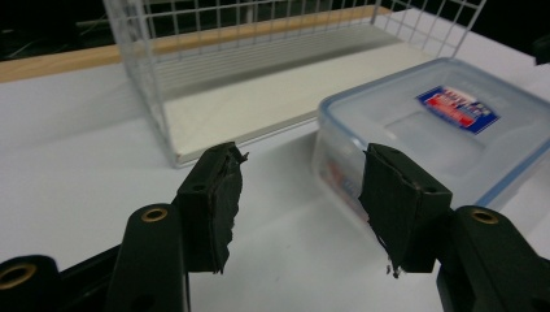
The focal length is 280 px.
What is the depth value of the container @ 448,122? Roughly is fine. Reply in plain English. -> The container @ 448,122 sits about 20 cm away.
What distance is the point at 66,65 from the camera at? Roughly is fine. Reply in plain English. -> It's about 37 cm away.
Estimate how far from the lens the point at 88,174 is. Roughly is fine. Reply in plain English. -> I'd estimate 23 cm.
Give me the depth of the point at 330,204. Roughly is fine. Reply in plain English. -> Depth: 23 cm.
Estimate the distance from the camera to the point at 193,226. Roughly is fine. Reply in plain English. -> Estimated at 8 cm.
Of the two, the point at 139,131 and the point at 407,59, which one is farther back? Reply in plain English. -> The point at 407,59, I'd say.
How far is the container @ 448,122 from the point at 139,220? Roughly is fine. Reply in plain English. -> About 21 cm apart.
